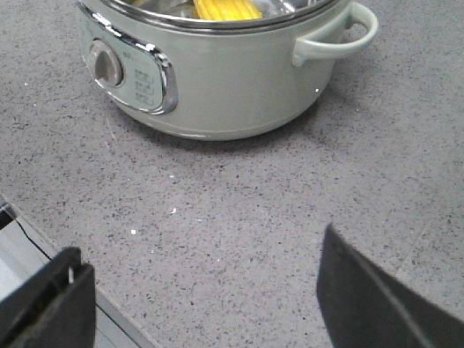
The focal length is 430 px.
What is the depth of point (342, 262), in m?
0.099
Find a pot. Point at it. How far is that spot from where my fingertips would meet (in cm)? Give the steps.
Where the fingertips would meet: pixel (206, 275), depth: about 11.7 cm
Pot: pixel (193, 77), depth: about 33.1 cm
Ahead = object depth - fingertip depth = 33.1 - 11.7 = 21.4 cm
Right of the fingertips: about -0.4 cm
Down from the fingertips: about -9.2 cm
Straight-line distance = sqrt(ahead^2 + right^2 + down^2) = sqrt(21.4^2 + (-0.4)^2 + (-9.2)^2) = 23.3 cm
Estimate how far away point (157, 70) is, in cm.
33.0
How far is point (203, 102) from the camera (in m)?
0.349
